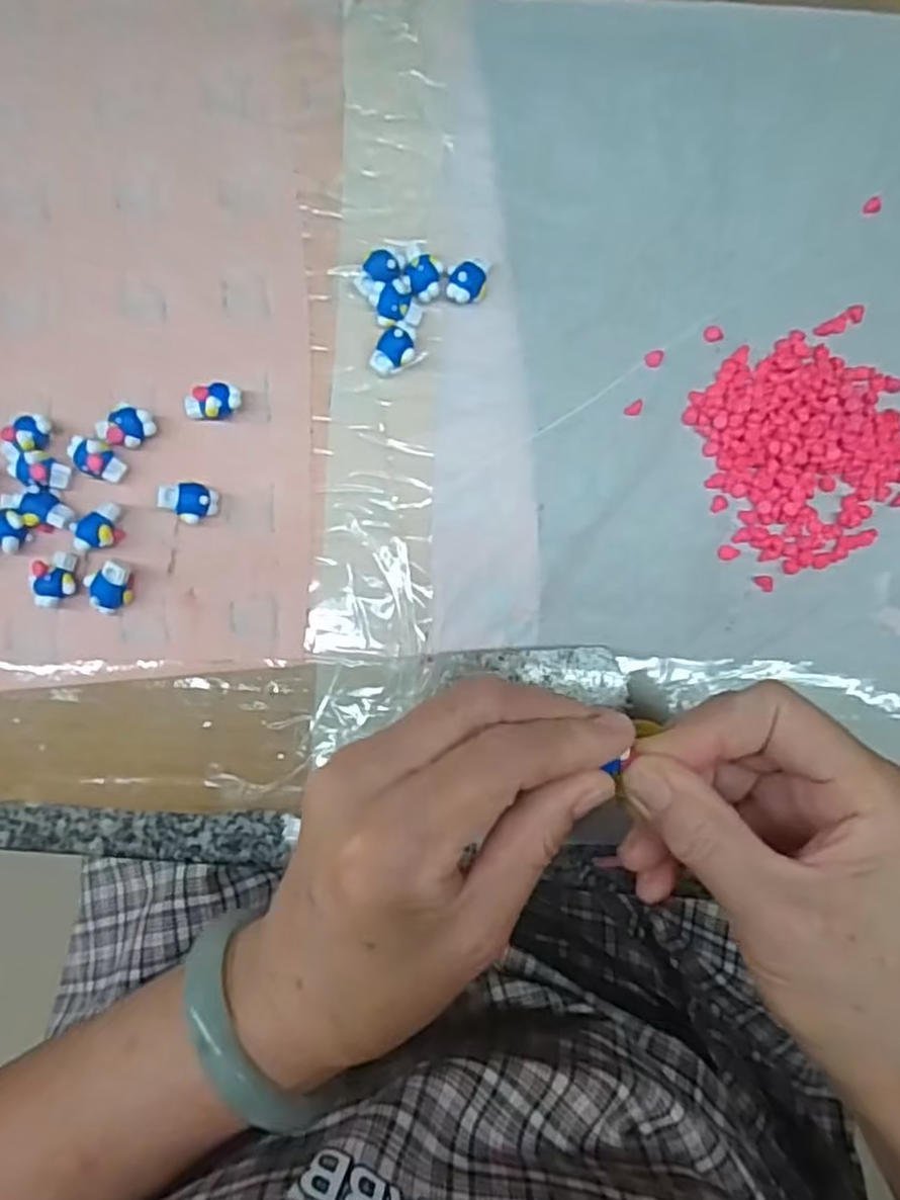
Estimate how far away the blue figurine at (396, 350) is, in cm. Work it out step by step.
Edge pixels: (393, 325), (393, 374)
Real span ≈ 2.0 cm
Span in pixels = 374 - 325 = 49 px
Focal length ≈ 740 px
Depth = focal length · real span / span in pixels = 740 · 2.0 / 49 = 30.2 cm
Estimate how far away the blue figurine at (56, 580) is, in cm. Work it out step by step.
Edge pixels: (55, 553), (55, 607)
Real span ≈ 2.1 cm
Span in pixels = 607 - 553 = 54 px
Depth = focal length · real span / span in pixels = 740 · 2.1 / 54 = 28.8 cm
